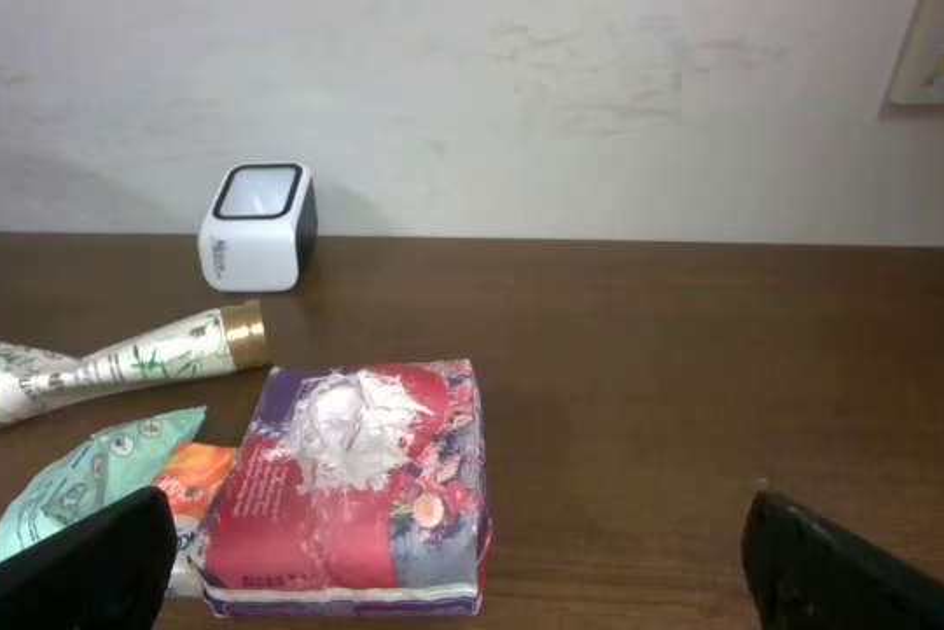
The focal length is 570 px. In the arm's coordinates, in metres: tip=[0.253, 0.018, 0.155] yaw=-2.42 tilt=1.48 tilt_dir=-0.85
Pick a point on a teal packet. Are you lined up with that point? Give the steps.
Teal packet: at (114, 464)
Going straight down, the gripper lands: below the picture
Offset right in the picture ~ -0.182 m
Offset up in the picture ~ 0.149 m
Picture right, in the arm's axes = (cos(yaw), sin(yaw)) = (cos(-2.42), sin(-2.42)) = (-0.751, -0.661)
Picture up, in the arm's axes = (-sin(yaw), cos(yaw)) = (0.661, -0.751)
Move = offset right * picture right + offset up * picture up = -0.182 * (-0.751, -0.661) + 0.149 * (0.661, -0.751) = (0.235, 0.008) m
New position = tip + move = (0.253, 0.018) + (0.235, 0.008) = (0.488, 0.026) m
Length of the move = sqrt(0.235**2 + 0.008**2) = 0.235 m
Lined up (within 0.02 m)? 0.235 >= 0.02, so no
